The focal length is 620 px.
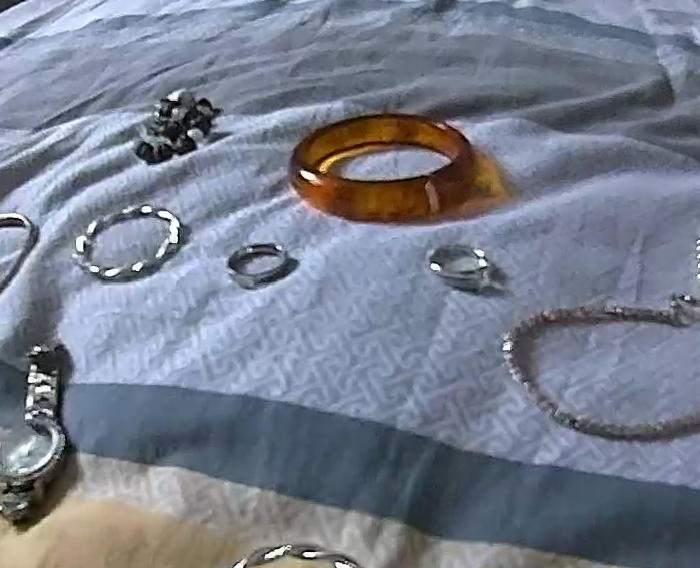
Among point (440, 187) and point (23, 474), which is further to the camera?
point (440, 187)

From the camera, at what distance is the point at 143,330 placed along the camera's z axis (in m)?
0.18

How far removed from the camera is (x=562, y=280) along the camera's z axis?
0.19 meters

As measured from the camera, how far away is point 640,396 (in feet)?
0.49

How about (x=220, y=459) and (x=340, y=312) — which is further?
(x=340, y=312)

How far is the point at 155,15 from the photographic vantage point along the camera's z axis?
1.815 feet

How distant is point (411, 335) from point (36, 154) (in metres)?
0.24

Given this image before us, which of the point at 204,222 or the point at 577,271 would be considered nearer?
the point at 577,271

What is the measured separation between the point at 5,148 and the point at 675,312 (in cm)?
34.3

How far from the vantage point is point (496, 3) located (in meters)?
0.48

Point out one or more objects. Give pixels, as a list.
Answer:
- silver necklace [662,343]

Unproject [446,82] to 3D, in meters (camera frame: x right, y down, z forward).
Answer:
(0.052, -0.110, 0.316)

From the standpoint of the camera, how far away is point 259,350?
0.17 metres

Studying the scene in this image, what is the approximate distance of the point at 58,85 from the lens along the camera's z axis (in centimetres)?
40.6

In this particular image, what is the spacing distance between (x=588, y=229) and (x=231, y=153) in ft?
0.49

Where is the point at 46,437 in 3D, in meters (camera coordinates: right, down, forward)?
(-0.085, 0.040, 0.153)

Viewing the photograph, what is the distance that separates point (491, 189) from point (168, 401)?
0.14 meters

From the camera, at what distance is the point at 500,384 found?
0.508 feet
